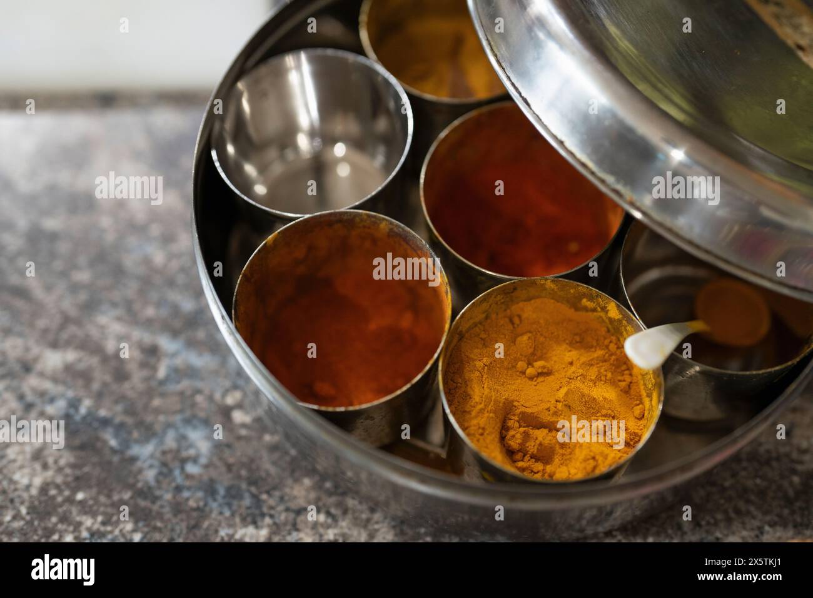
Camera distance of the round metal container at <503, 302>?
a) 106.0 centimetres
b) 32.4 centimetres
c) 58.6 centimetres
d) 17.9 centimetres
b
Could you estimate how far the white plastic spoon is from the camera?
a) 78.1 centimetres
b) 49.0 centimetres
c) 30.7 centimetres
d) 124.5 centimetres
c
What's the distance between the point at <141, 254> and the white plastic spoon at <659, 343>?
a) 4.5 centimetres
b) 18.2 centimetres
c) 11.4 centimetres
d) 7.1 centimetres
b
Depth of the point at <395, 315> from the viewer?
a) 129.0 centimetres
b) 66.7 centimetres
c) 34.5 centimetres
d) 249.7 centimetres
c
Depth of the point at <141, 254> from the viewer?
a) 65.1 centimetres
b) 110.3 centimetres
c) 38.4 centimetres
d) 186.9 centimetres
c
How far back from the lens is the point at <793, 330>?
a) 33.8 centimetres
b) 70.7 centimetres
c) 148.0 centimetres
a
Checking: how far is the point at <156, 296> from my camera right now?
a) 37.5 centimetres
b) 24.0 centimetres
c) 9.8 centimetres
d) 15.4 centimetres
a
